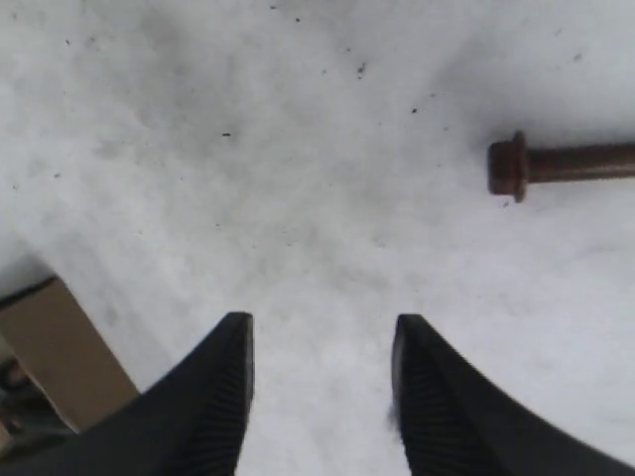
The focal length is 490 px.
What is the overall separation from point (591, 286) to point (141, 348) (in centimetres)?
19.0

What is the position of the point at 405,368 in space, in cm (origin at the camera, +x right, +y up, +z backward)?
(1.8, -3.2, -10.4)

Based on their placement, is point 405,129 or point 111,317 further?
point 111,317

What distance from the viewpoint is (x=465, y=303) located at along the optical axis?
0.174m

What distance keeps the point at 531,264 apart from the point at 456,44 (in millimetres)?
74

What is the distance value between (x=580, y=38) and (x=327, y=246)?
0.102 m

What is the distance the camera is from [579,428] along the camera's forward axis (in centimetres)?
17.7

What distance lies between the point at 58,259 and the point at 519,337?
200 mm

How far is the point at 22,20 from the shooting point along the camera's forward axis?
0.188m

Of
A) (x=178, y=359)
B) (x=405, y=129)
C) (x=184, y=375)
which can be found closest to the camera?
(x=184, y=375)

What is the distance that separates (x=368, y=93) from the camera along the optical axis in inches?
6.20

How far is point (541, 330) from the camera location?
0.553 ft

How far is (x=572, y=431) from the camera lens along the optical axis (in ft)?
0.585

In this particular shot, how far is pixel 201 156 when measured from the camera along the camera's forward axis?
186 mm

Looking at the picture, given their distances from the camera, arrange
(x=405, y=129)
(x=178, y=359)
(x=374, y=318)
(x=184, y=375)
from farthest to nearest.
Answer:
(x=178, y=359)
(x=374, y=318)
(x=405, y=129)
(x=184, y=375)

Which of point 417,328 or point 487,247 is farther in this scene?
point 487,247

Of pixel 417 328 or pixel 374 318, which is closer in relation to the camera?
pixel 417 328

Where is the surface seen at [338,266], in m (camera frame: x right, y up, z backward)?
(0.008, -0.019, -0.184)

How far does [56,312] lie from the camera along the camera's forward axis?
0.220 metres

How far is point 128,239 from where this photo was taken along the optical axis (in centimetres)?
21.2

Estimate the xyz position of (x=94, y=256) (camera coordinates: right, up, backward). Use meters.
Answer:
(-0.100, -0.018, -0.221)

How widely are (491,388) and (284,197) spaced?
0.113 meters

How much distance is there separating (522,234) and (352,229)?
56 mm
